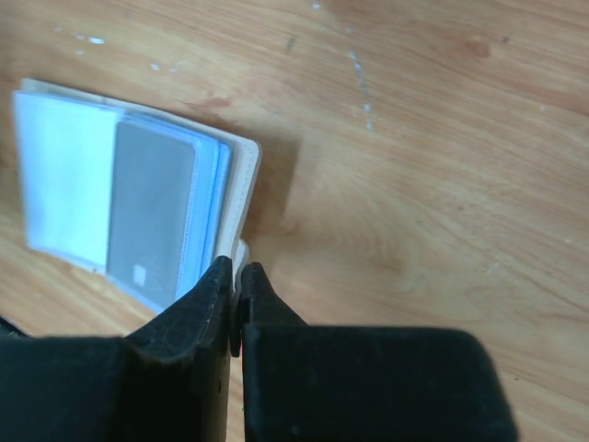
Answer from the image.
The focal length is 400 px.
Pick the farther one: the surface at [294, 227] or the surface at [460, 133]. The surface at [294, 227]
The surface at [271, 205] is how far from the surface at [558, 279]? A rough figure will do. 12 cm
The surface at [79, 75] and the surface at [558, 279]: which one is nearer to the camera? The surface at [558, 279]
Distance of the surface at [79, 75] relative to the surface at [460, 133]? A rough figure will do. 19 cm
Does the surface at [585, 22] lie beyond 7 cm of the camera? Yes
